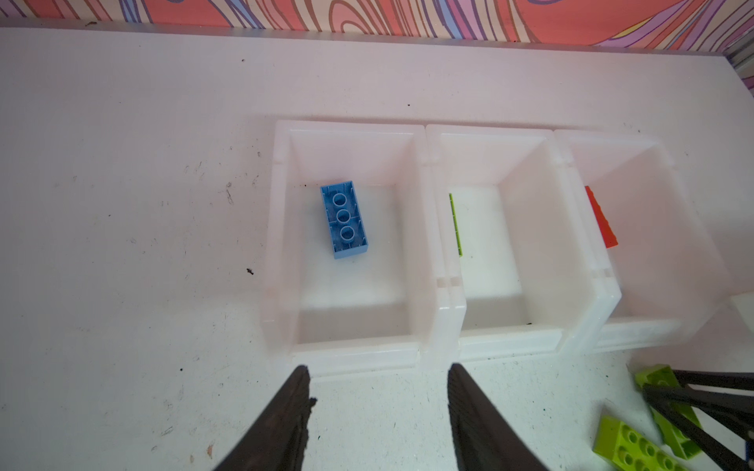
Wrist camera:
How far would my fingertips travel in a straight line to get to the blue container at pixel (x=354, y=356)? Approximately 105 mm
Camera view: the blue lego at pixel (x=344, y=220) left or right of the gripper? Left
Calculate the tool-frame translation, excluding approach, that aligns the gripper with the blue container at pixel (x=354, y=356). Left by 16 mm and down by 75 mm
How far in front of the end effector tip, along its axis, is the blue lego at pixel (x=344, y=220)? Approximately 165 mm
